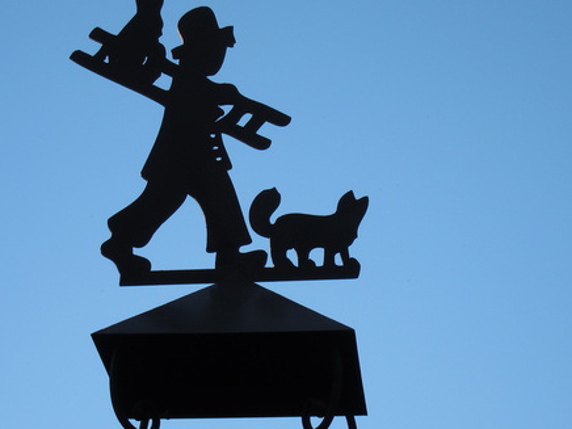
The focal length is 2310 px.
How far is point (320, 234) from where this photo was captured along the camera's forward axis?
5.54 meters

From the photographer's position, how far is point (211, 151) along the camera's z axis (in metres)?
5.78

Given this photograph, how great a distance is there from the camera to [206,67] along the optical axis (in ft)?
19.7

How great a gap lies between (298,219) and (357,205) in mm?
171

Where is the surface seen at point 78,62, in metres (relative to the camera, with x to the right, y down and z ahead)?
(-0.54, -0.40, 6.05)

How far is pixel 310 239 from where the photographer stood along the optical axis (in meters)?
5.53

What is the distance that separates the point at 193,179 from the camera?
5.70m

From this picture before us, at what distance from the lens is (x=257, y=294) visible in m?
5.45

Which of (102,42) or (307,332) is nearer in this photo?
(307,332)

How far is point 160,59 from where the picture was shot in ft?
19.8

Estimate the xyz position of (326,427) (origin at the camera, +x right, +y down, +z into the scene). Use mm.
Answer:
(89, 474, 5153)

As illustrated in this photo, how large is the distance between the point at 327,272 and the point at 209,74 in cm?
76

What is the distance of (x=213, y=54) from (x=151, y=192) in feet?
1.67

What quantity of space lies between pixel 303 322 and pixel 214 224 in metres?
0.54

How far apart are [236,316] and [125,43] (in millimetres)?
1078

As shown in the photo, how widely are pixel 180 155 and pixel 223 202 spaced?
190 mm

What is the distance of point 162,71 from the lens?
5999 mm

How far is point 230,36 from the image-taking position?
20.0 ft

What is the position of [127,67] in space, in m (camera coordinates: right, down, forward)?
(-0.41, -0.38, 5.97)
